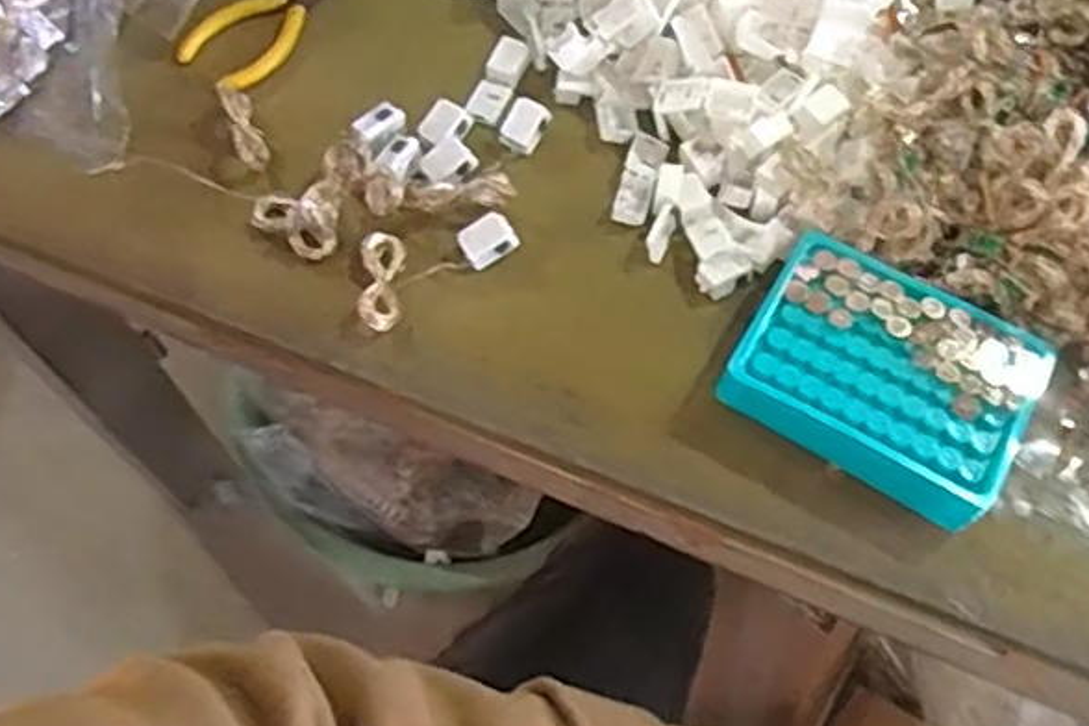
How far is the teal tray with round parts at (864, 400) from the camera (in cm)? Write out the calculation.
Edges: (752, 315), (1020, 447)
Actual span ~ 14.3 cm
Span in the image = sqrt((1020 - 752)**2 + (447 - 315)**2) = 299 px
Focal length ~ 1030 px
Distance = focal length * actual span / span in the image = 1030 * 14.3 / 299 = 49.3 cm
